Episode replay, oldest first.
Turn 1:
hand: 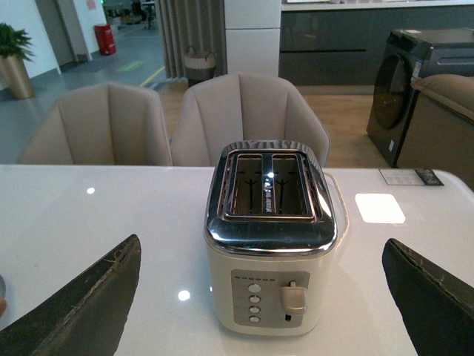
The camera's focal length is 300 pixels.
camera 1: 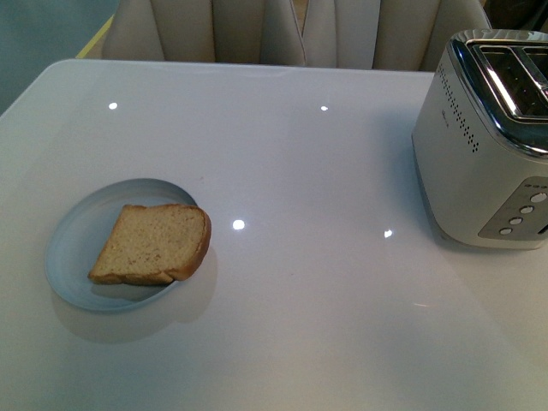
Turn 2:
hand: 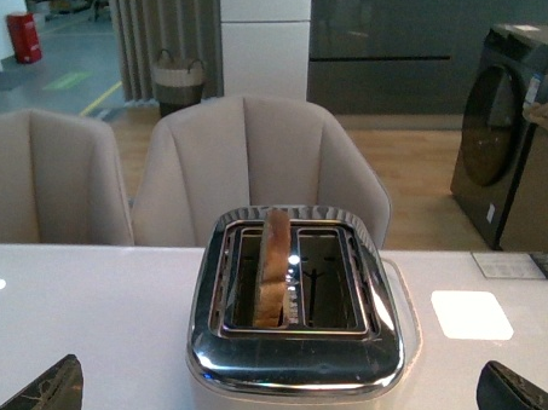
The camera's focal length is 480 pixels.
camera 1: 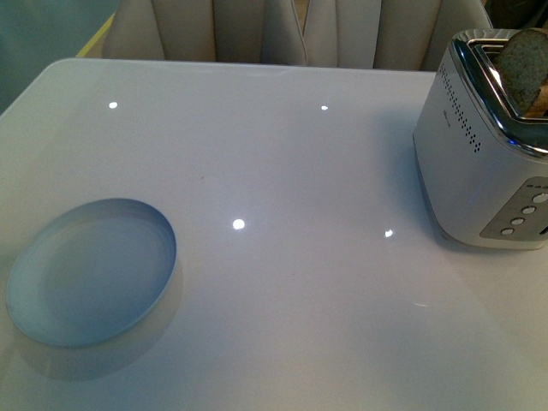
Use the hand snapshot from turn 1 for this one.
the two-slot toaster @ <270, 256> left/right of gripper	right
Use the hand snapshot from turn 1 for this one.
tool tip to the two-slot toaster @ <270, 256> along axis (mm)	145
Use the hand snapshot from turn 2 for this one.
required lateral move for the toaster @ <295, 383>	right
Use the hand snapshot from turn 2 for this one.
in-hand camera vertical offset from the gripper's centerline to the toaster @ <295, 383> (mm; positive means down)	143
